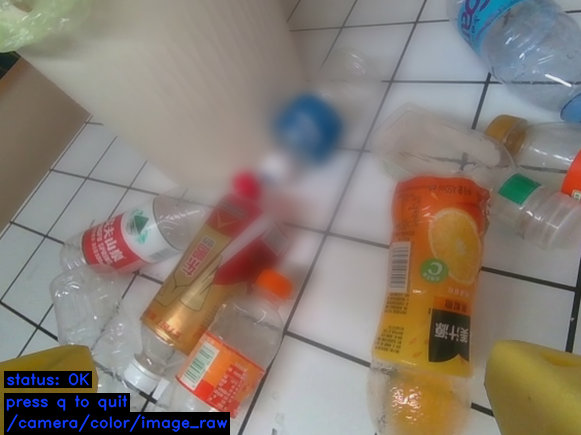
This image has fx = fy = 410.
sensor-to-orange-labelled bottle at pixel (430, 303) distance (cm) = 25.0
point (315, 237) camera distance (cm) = 39.1
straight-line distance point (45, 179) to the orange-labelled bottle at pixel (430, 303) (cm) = 62.1
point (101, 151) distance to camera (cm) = 61.4
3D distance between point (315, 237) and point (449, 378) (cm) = 18.2
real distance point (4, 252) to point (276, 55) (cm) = 48.3
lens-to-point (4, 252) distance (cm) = 57.4
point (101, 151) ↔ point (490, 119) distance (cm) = 53.0
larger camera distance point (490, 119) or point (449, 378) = point (490, 119)
